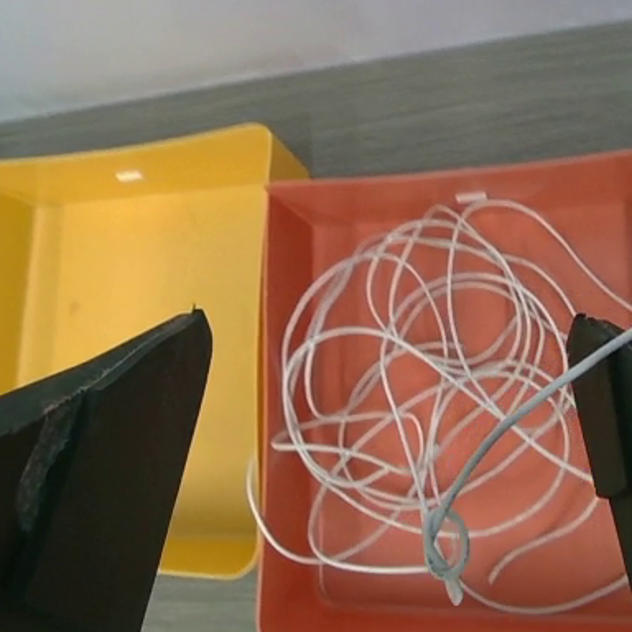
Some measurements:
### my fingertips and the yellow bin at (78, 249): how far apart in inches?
11.8 in, roughly.

